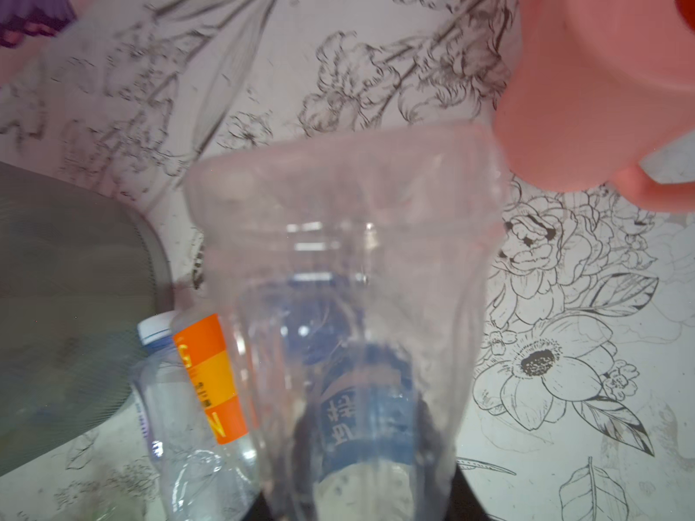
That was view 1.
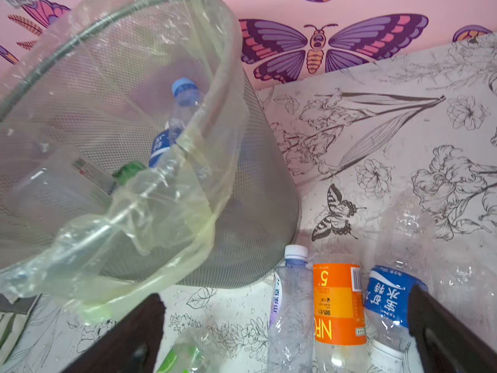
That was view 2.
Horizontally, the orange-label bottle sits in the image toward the right.
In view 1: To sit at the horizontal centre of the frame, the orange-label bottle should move right.
